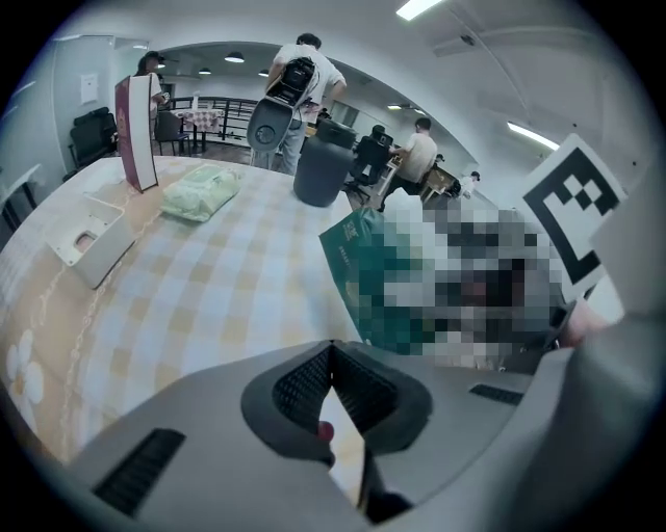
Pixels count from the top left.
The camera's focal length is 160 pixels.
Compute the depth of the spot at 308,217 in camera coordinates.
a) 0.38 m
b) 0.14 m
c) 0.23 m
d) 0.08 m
a
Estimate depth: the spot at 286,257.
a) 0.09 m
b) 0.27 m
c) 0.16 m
b
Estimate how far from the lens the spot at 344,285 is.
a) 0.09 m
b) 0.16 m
b
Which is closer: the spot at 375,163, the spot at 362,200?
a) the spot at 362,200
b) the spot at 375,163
b
